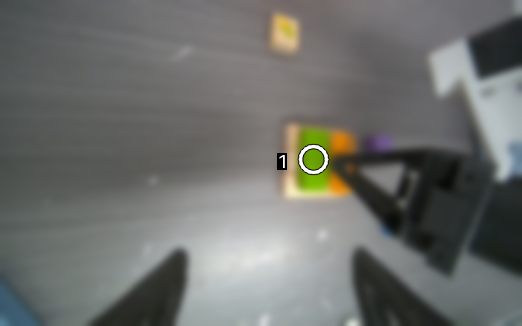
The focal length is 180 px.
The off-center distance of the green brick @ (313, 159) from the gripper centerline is 0.050 meters to the right.
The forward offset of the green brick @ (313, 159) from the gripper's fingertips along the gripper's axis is 0.105 meters.
